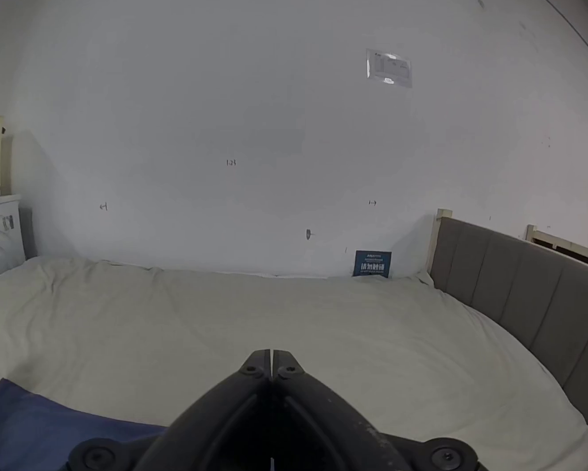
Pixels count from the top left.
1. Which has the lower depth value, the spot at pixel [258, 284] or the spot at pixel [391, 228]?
The spot at pixel [258, 284]
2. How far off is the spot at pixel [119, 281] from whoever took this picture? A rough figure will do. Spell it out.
Seven hundred eighty-four millimetres
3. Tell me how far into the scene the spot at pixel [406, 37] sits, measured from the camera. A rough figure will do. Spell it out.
Nine hundred eleven millimetres
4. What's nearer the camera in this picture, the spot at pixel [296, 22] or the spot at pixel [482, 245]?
The spot at pixel [482, 245]
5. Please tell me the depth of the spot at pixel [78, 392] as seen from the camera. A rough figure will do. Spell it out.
Two hundred ninety-two millimetres
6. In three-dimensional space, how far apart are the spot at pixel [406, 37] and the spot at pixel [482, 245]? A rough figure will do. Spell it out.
One thousand twenty-three millimetres
